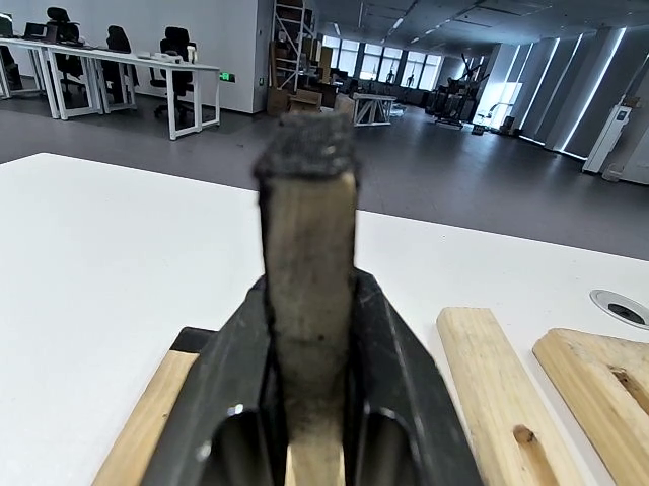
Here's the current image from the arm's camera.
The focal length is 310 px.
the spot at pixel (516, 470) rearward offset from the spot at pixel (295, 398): 1.9 inches
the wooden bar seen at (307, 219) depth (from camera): 1.9 inches
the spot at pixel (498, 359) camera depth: 6.1 inches
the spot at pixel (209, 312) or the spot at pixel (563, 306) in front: the spot at pixel (209, 312)
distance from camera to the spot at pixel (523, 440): 4.9 inches
